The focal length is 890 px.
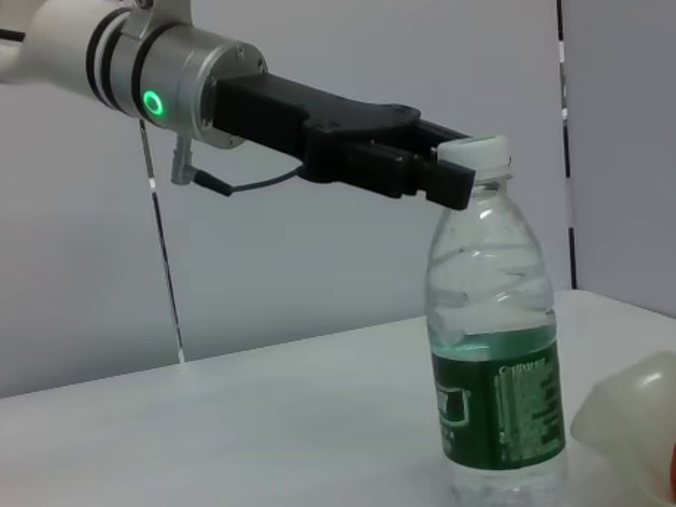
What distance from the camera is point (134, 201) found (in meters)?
0.807

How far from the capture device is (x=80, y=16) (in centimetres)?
46.0

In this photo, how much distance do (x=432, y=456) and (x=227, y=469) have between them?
5.13 inches

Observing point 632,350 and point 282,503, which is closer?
point 282,503

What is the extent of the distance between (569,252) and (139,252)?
16.74 inches

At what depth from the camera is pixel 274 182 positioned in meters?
0.824

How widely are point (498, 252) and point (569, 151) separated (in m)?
0.504

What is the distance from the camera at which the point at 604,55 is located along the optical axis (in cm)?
81.2

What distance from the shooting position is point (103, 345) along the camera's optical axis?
0.820 meters

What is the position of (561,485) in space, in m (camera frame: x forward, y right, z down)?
(0.431, 0.109, 0.113)

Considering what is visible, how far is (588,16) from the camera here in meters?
0.826

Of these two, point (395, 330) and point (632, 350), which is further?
point (395, 330)

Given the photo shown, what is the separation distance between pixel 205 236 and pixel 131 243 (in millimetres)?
66

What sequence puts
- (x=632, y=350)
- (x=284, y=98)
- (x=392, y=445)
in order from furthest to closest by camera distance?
(x=632, y=350)
(x=392, y=445)
(x=284, y=98)

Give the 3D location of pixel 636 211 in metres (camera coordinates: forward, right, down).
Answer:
(0.799, 0.266, -0.037)

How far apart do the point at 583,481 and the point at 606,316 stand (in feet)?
1.099

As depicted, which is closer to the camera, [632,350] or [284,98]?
[284,98]

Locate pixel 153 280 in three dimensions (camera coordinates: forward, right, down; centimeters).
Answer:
(82.3, -17.0, 2.5)

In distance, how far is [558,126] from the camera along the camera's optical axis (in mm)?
883

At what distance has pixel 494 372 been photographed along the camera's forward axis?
0.412 metres

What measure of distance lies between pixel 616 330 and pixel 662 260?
7.6 cm

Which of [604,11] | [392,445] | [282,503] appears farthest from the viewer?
[604,11]

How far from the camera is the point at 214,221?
828 millimetres
